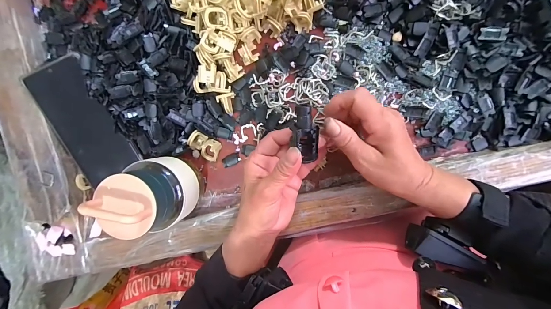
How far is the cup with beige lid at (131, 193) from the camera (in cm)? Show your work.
Endpoints: (95, 222), (193, 169)
True size ~ 11.3 cm
Apparent size = sqrt((193 - 95)**2 + (222 - 169)**2) = 111 px
Focal length ~ 260 px
Depth = focal length * true size / apparent size = 260 * 11.3 / 111 = 26.5 cm
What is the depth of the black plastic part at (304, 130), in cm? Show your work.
Endpoints: (304, 103), (304, 163)
True size ~ 5.7 cm
Apparent size = 163 - 103 = 60 px
Depth = focal length * true size / apparent size = 260 * 5.7 / 60 = 24.7 cm
